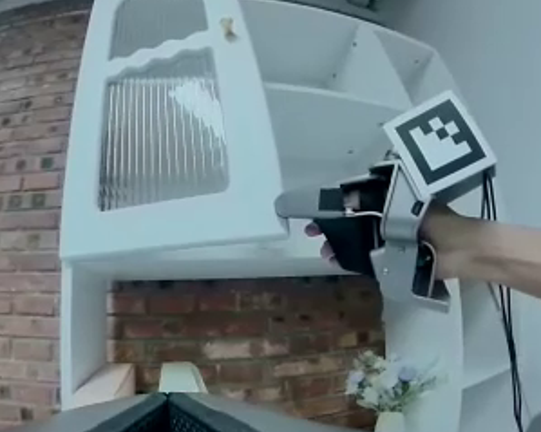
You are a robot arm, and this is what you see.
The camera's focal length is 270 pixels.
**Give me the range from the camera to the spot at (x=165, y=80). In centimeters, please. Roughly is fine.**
Roughly 42 centimeters from the viewpoint.

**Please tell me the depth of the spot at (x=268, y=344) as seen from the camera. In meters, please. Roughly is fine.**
Depth: 0.66 meters.

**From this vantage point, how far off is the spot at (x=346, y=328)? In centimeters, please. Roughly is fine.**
I'd say 76 centimeters.

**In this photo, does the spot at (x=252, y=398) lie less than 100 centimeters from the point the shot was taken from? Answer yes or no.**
Yes.

